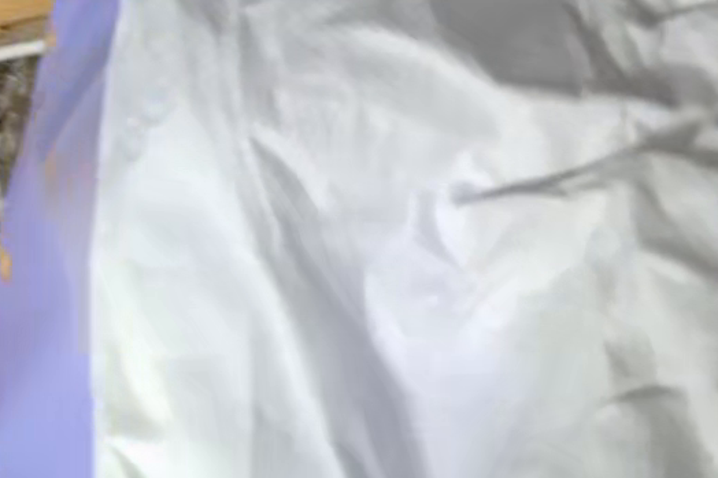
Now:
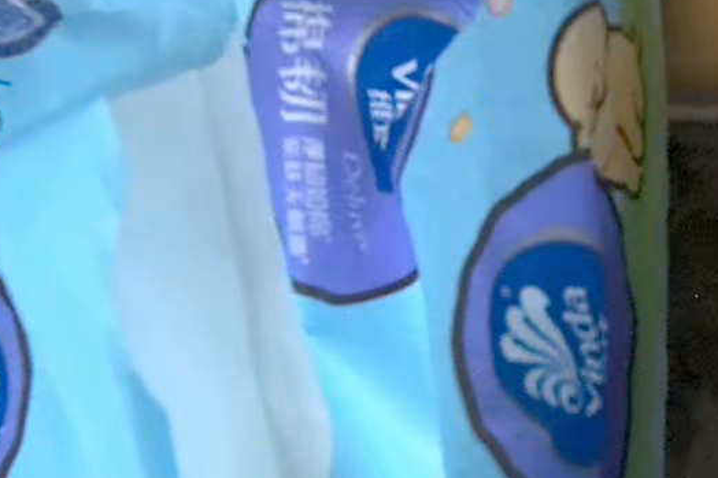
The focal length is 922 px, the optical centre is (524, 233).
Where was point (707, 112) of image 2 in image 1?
out of view
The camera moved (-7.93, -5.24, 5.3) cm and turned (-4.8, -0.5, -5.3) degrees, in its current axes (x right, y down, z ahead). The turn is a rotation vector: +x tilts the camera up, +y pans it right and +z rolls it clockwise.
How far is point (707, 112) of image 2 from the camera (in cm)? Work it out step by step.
Match in image 1: out of view, so can't triangulate
Estimated depth ≈ 14.9 cm
